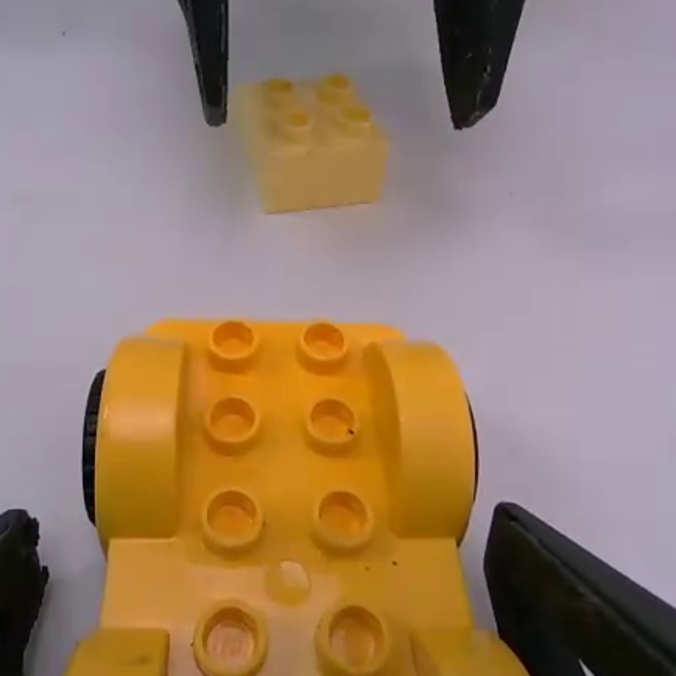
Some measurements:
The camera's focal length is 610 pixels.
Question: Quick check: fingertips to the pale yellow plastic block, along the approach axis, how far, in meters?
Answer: roughly 0.093 m

